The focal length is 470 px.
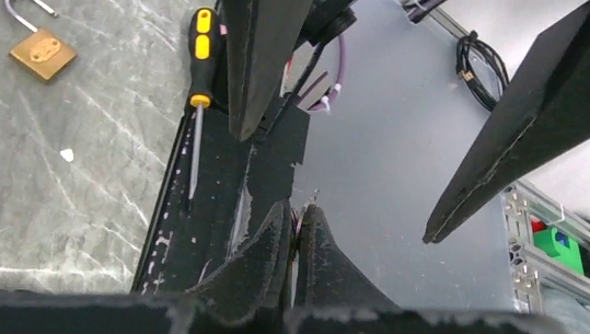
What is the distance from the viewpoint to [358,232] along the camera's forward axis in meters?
0.502

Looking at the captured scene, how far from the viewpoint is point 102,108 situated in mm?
384

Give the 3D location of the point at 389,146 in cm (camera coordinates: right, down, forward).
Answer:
(11.9, -2.6, 59.2)

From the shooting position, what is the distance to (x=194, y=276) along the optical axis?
38.0cm

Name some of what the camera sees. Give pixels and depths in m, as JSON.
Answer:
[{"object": "brass padlock", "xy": [41, 53], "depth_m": 0.358}, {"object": "black-and-yellow screwdriver", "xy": [199, 58], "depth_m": 0.435}]

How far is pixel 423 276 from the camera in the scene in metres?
0.541

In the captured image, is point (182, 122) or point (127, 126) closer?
point (127, 126)

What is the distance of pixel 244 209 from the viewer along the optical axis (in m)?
0.425

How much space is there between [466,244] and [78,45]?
0.506 meters

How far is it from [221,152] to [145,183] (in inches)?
3.09

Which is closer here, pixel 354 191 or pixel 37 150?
pixel 37 150

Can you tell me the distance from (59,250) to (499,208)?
1.987 ft

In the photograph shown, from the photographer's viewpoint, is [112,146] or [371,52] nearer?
[112,146]

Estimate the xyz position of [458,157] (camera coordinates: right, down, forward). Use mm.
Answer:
(242, -15, 686)

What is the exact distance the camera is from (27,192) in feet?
1.085

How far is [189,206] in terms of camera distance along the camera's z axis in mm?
394

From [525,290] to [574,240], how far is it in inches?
9.09

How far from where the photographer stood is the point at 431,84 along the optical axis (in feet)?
2.348
